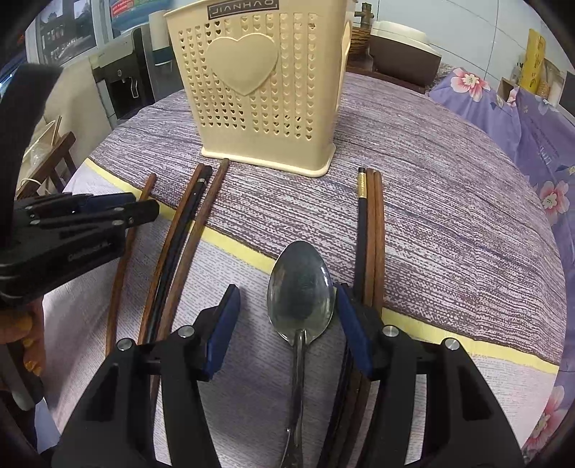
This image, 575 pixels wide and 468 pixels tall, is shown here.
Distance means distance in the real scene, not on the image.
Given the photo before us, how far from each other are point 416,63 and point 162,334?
2.530 feet

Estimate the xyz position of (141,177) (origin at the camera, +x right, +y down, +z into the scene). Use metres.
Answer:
(-0.160, -0.060, 0.198)

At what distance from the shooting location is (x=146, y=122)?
0.954 ft

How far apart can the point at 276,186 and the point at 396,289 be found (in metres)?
0.121

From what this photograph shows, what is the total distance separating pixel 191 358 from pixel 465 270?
187 mm

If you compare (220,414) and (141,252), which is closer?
(220,414)

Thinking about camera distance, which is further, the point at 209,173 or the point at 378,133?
the point at 378,133

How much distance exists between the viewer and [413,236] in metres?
0.150

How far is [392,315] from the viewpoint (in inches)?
4.59

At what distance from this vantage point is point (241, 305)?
123 millimetres

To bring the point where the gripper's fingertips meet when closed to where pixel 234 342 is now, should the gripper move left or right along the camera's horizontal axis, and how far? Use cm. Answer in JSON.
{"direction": "left", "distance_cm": 3.1}

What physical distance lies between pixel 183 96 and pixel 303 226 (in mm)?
395

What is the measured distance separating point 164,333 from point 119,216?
0.248 ft

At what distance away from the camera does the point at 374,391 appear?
91 mm

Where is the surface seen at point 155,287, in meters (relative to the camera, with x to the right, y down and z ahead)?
(-0.088, 0.036, 0.124)

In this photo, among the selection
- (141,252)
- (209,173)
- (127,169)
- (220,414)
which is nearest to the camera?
(220,414)

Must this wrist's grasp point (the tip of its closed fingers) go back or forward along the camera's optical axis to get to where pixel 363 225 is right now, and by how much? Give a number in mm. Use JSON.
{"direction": "forward", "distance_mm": 23}

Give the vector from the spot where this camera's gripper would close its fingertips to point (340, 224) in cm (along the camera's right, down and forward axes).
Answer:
(3.7, -4.3, 2.8)

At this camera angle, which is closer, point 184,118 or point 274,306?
point 274,306

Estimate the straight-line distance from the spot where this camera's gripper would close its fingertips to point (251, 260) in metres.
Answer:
0.033

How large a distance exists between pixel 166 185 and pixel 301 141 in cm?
13.3

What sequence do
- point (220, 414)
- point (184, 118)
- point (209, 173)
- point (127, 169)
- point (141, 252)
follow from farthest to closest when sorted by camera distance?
point (184, 118) > point (127, 169) > point (209, 173) > point (141, 252) > point (220, 414)

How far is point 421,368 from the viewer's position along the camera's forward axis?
61mm

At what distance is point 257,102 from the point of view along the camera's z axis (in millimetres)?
146

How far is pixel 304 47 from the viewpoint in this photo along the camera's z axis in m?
0.100

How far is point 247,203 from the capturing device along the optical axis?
169mm

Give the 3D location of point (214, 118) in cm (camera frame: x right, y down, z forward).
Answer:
(-6.6, -10.2, 17.1)
